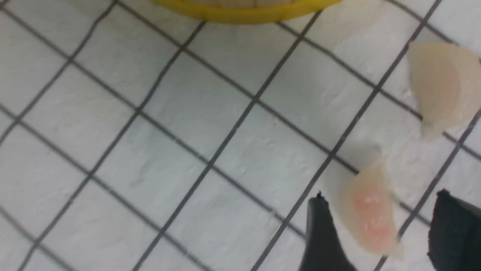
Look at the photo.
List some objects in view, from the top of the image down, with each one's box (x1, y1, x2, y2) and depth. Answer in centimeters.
beige dumpling: [407, 42, 481, 140], 17.2 cm
beige dumpling: [342, 161, 398, 255], 15.4 cm

